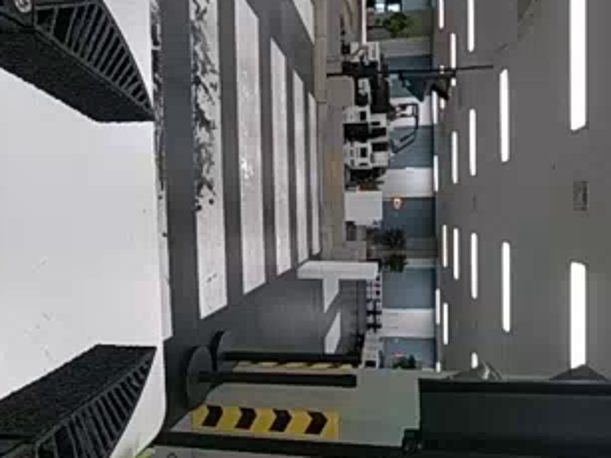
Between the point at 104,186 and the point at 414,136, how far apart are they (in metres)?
11.145

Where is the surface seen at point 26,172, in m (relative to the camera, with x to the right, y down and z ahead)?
(-0.264, -0.054, 0.409)

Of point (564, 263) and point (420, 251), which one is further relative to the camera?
point (420, 251)

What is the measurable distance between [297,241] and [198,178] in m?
2.628

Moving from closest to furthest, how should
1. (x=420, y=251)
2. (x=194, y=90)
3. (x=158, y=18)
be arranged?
(x=158, y=18) < (x=194, y=90) < (x=420, y=251)

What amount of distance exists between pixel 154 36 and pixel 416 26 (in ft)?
34.854

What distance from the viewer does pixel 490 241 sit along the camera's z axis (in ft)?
22.843

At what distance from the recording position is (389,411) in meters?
2.369

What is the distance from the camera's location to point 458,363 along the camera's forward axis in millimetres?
9914

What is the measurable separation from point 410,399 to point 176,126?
2.009 meters

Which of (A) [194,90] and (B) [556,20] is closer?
(A) [194,90]

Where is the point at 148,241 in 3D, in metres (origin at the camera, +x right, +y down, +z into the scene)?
(-0.221, 0.018, 0.609)

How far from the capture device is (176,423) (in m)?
2.162

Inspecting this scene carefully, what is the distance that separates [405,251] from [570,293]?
765.1 cm

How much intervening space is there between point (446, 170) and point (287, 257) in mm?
7231

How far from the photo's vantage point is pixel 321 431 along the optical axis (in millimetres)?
2196

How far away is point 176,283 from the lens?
220.9 centimetres

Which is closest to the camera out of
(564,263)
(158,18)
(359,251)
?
(158,18)

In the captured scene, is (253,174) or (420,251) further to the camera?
(420,251)

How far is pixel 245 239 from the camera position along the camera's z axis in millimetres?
3252

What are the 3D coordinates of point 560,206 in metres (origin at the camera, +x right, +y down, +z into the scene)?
(2.446, -0.220, 4.108)

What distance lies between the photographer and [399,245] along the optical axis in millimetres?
11622

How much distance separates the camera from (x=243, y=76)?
129.70 inches
